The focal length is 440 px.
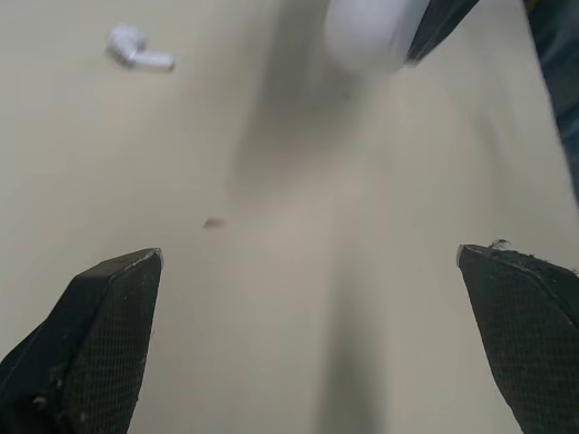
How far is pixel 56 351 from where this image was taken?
0.196ft

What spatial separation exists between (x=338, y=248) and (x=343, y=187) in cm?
3.2

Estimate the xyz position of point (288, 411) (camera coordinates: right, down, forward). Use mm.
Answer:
(0, 57, 124)

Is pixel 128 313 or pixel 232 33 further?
pixel 232 33

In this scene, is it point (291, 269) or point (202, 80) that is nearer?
point (291, 269)

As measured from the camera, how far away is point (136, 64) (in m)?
0.20

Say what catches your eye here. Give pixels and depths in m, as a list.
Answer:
- case [377, 11]: 0.113 m

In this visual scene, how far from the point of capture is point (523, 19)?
0.34 metres

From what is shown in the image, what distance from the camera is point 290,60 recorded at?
0.23 metres

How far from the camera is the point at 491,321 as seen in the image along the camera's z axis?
8.6cm

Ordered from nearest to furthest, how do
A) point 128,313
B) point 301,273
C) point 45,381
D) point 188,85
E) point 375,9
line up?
point 45,381
point 128,313
point 375,9
point 301,273
point 188,85

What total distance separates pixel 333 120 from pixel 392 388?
4.93 inches

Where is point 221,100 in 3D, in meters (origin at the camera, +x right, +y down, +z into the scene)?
(-0.031, -0.053, 0.200)

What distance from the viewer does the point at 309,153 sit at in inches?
7.60

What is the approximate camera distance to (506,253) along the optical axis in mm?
89

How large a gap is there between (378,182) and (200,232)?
0.274ft

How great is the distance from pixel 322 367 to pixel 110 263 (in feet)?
0.26

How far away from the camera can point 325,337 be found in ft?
0.47
